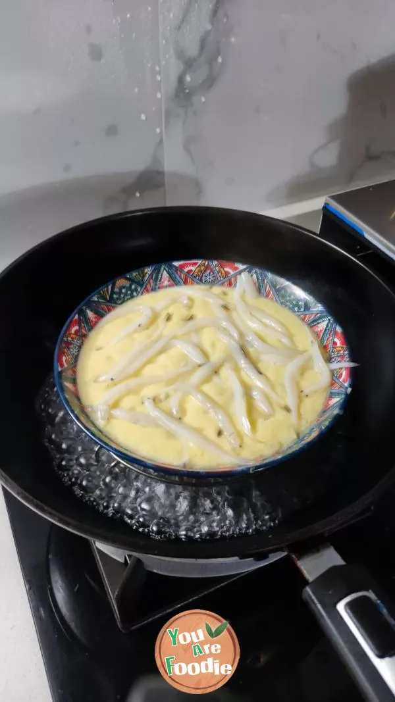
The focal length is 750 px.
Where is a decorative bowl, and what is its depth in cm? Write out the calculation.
Pixel: (197, 278)
Edge pixels: (56, 347), (347, 349)
Size in pixels = √((347 − 56)² + (349 − 347)²) = 291 px
Actual size ≈ 20.5 cm
Depth = focal length × actual size / size in pixels = 750 × 20.5 / 291 = 52.8 cm
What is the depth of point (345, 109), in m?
0.656
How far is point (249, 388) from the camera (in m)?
0.493
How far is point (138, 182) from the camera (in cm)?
61.0
